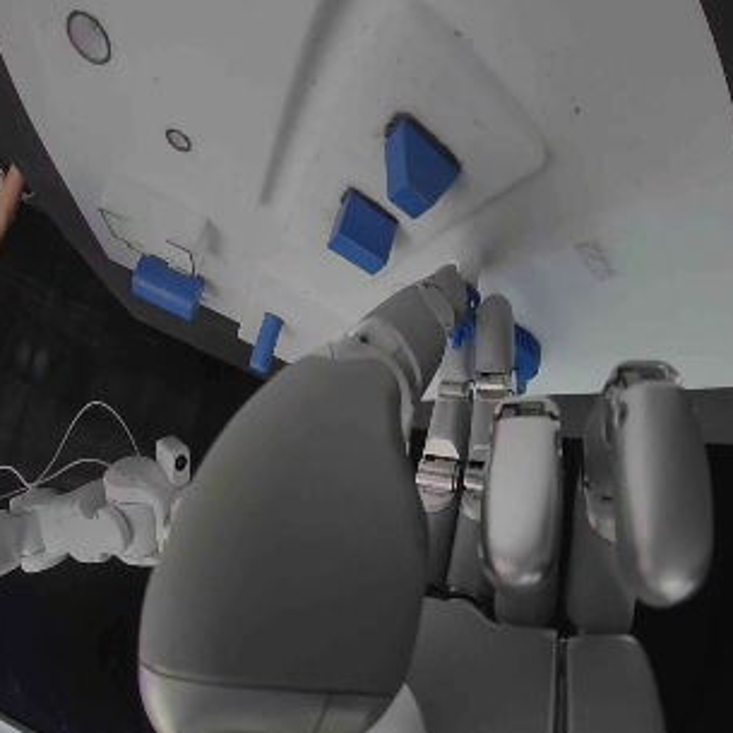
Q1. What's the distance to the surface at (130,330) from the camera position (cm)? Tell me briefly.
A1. Around 110.2 cm.

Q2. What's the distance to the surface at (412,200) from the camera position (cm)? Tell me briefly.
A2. About 8.4 cm.

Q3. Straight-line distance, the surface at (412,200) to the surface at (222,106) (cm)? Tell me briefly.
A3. About 7.1 cm apart.

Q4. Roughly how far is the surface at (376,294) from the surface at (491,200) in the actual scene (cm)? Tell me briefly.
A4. The distance is about 9.7 cm.

